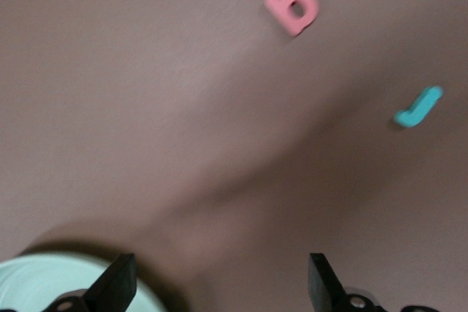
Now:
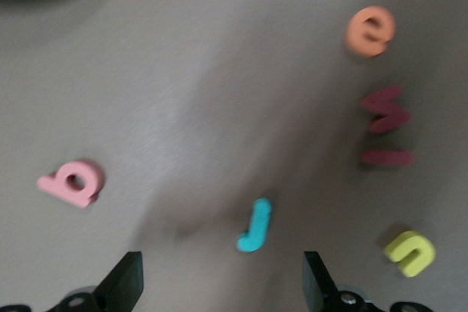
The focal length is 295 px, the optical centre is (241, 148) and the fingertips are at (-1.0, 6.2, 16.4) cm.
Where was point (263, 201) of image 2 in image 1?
[436, 88]
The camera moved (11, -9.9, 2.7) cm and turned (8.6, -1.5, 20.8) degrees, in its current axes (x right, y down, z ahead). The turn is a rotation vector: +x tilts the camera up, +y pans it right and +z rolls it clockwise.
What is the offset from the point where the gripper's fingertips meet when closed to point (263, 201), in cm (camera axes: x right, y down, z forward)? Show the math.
In image 1: (436, 88)
Lens distortion: small
With the camera's turn undone = (436, 88) rotated by (-8.6, 1.5, -20.8) degrees = (414, 67)
Shift in x = 414 − 263 = 151 px
Pixels from centre = 414 − 241 = 173 px
Depth = (focal length × move right − pixels from centre × move ahead) / shift = (295 × 11 − 173 × 2.7) / 151 = (3245 − 467.1) / 151 = 2777.9 / 151 = 18.4 cm
Right of the camera = (x − centre x) × depth / focal length = (263 − 241) × 18.4 / 295 = 1.4 cm
Down from the camera = (y − centre y) × depth / focal length = (201 − 148) × 18.4 / 295 = 3.3 cm
Offset = (right, down, depth) − fingertips = (1.4, 3.3, 18.4) − (-1.0, 6.2, 16.4) = (2.4, -2.9, 2.0) cm
Would the fingertips close on that exact spot? no
